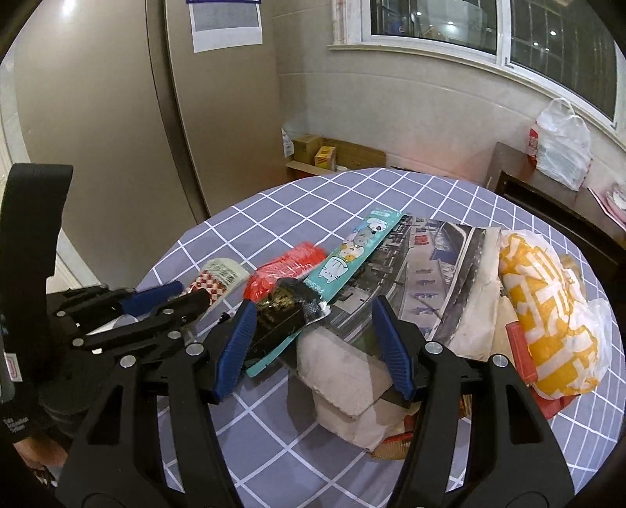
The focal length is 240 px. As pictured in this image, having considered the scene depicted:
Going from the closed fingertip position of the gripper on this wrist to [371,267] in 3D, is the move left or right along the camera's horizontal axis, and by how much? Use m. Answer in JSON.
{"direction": "right", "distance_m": 0.034}

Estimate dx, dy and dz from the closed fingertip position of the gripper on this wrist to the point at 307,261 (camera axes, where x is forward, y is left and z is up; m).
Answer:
(0.049, 0.006, 0.021)

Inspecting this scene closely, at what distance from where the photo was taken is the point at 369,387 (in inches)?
3.55

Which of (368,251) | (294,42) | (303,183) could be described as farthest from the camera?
(294,42)

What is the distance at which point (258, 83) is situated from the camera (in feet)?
2.372

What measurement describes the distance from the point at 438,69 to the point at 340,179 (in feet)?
2.857

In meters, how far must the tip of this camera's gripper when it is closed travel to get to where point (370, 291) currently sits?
0.032

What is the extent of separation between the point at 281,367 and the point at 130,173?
0.660 metres

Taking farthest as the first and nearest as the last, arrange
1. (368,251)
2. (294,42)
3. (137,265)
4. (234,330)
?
(294,42) > (137,265) > (368,251) > (234,330)

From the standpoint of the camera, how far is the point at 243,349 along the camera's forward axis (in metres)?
0.091

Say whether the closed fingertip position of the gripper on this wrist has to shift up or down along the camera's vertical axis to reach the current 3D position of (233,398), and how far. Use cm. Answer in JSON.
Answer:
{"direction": "down", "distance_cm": 5.9}

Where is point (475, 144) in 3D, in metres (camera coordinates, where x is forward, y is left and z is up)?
(0.789, -0.677, 0.404)

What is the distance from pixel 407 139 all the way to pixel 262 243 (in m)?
1.022

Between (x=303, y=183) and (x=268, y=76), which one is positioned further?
(x=268, y=76)

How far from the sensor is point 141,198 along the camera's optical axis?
559 mm

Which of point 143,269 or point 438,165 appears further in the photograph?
point 438,165

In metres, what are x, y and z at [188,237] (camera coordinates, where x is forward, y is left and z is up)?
(0.228, 0.131, 0.004)

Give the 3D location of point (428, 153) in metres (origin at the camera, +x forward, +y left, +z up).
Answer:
(0.962, -0.519, 0.398)

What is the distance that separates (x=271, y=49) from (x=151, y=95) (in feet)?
1.599

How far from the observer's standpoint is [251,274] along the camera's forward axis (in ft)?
0.627

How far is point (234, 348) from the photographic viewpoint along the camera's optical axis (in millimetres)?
82

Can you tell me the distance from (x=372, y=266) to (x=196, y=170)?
0.718 meters

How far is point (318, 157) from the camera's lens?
1129 millimetres

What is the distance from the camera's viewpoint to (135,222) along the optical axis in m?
0.570

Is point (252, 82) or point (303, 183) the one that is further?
point (252, 82)

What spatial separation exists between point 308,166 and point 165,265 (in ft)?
3.362

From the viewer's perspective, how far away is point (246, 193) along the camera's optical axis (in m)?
0.917
